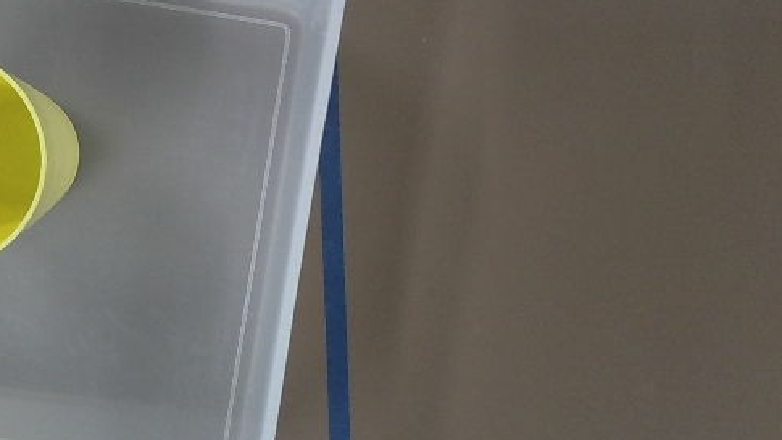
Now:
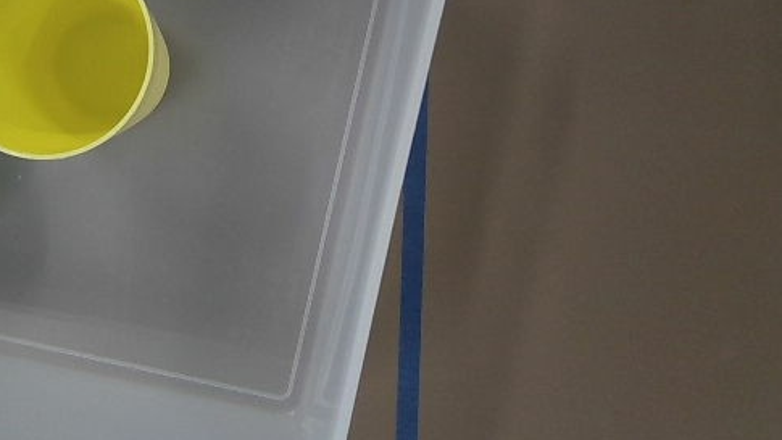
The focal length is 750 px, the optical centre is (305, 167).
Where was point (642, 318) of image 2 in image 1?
[564, 365]
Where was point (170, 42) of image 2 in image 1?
[78, 124]
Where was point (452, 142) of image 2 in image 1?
[367, 205]
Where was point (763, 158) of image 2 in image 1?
[670, 201]
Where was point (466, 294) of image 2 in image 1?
[392, 354]
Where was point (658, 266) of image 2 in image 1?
[576, 313]
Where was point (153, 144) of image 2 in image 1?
[69, 226]
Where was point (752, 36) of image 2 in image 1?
[651, 83]
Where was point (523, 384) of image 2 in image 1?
[453, 438]
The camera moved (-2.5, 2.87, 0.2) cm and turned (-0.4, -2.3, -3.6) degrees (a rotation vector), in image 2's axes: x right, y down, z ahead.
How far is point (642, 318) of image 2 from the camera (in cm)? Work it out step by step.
Same point in image 1: (564, 365)
Lens distortion: small
Corrected for the turn = (564, 365) rotated by (0.4, 2.3, 3.6) degrees = (585, 379)
Parallax in y = 379 - 318 = 61 px
Pixels from centre = 379 - 167 = 212 px
Depth = (focal length * move down - pixels from centre * move ahead) / parallax = (750 * 2.87 - 212 * 0.2) / 61 = (2152.5 - 42.4) / 61 = 2110.1 / 61 = 34.6 cm
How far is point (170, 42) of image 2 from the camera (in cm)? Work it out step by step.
Same point in image 1: (78, 124)
Lens distortion: small
Corrected for the turn = (78, 124) rotated by (0.4, 2.3, 3.6) degrees = (114, 106)
Parallax in y = 106 - 42 = 64 px
Pixels from centre = 106 - 167 = -61 px
Depth = (focal length * move down - pixels from centre * move ahead) / parallax = (750 * 2.87 - (-61) * 0.2) / 64 = (2152.5 - (-12.2)) / 64 = 2164.7 / 64 = 33.8 cm
